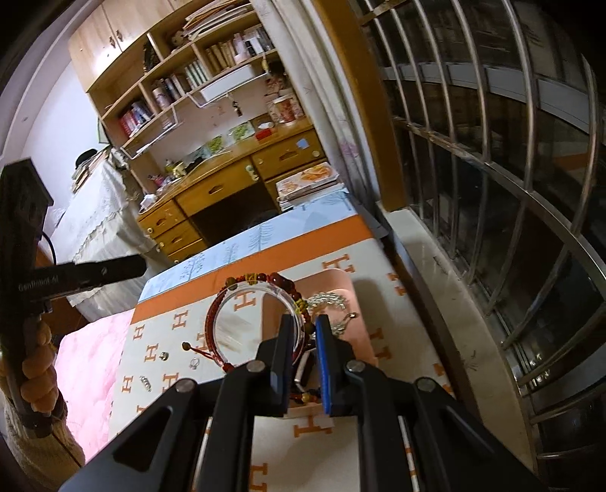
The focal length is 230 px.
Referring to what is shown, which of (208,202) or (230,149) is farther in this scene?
(230,149)

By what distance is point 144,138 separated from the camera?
3.972 feet

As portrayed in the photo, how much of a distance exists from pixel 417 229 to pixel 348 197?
19.07 inches

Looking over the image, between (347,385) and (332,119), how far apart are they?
42.83 inches

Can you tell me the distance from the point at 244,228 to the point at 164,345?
118.3 centimetres

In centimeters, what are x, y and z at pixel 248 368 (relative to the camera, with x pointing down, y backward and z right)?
(4.0, -7.7, -2.0)

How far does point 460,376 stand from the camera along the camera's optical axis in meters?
0.46

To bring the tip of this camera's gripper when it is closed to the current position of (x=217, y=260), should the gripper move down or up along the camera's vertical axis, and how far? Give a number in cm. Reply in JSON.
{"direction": "up", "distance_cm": 3.6}

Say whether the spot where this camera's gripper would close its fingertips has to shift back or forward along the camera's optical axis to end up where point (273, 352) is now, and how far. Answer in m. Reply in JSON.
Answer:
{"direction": "back", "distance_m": 0.040}

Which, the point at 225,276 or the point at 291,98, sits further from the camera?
the point at 291,98

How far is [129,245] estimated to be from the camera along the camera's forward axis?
119.8 centimetres

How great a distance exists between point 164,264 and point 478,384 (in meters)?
1.78

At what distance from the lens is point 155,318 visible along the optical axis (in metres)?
0.48

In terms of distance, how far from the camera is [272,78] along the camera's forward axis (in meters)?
1.10

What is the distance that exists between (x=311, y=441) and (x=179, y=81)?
1.71m

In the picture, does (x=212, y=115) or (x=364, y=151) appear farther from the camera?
(x=212, y=115)

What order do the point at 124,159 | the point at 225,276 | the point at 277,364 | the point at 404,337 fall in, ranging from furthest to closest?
the point at 124,159 → the point at 225,276 → the point at 404,337 → the point at 277,364

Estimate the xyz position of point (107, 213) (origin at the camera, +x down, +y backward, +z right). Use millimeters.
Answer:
(-314, -1113, -1305)

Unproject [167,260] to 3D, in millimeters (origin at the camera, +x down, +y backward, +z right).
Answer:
(5, -1450, -970)

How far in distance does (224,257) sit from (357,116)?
79.4 cm

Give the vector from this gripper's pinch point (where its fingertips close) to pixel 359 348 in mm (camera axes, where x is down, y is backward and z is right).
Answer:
(72, -135, 67)

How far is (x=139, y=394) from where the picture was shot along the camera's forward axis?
329 millimetres

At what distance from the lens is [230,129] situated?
1.38 meters

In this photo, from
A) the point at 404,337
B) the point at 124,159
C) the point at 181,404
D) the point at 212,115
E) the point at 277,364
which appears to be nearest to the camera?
the point at 181,404

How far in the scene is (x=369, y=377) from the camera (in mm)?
71

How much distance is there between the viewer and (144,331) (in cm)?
46.2

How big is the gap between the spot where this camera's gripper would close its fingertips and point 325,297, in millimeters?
196
